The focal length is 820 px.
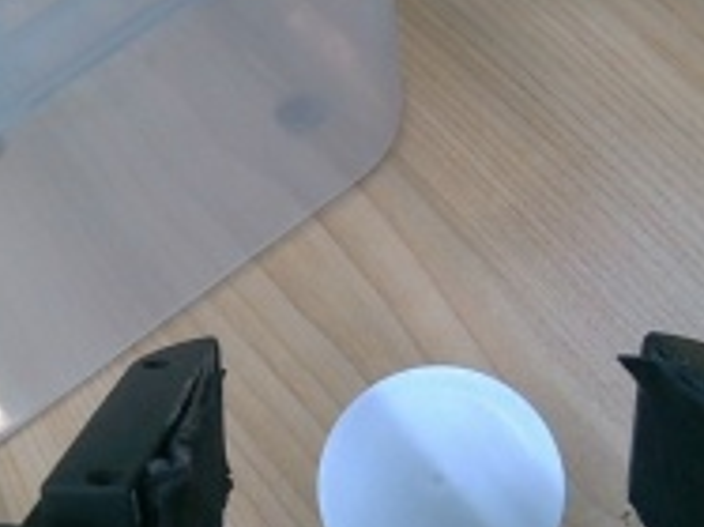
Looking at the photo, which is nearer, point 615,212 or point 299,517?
point 299,517

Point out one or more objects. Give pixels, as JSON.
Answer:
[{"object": "small white-capped bottle", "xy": [442, 487]}]

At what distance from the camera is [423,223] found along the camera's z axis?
0.687 feet

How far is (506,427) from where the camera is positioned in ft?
0.441

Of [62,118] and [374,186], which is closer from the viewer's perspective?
[62,118]

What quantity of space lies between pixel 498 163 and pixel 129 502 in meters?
0.163

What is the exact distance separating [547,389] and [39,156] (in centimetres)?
11.9

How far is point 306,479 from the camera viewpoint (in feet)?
0.605

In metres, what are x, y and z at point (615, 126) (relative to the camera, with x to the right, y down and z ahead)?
(0.068, -0.035, 0.215)

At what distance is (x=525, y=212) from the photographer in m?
0.207

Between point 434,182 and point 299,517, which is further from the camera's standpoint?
point 434,182

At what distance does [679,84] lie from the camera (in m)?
0.218

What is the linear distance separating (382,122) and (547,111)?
47 mm

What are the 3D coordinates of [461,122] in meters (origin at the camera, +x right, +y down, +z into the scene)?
(0.029, -0.037, 0.221)

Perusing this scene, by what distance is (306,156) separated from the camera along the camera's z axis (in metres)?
0.191

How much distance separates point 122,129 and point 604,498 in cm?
12.5

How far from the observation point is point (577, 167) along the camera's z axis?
211 mm

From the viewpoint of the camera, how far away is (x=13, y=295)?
6.30 inches
